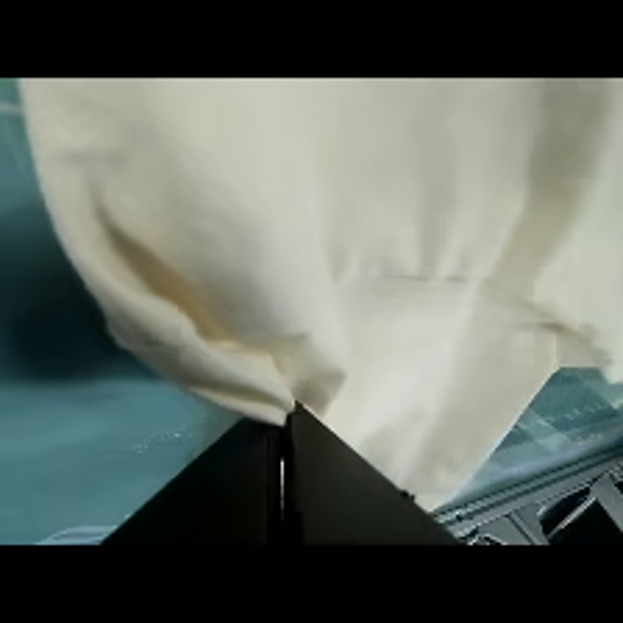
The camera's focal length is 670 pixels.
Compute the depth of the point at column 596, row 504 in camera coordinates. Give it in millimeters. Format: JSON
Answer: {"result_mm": 561}
